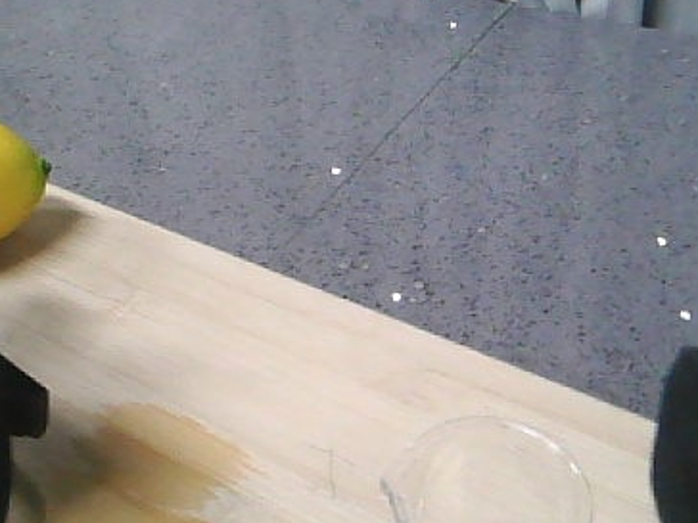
**Question:** In a vertically flipped version of this photo, is the wooden cutting board seen at (236, 407) on the left or right?
**Answer:** left

**Question:** Would the NumPy slice img[:, :img.shape[1] // 2] include the brownish wet stain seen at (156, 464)?
**Answer:** yes

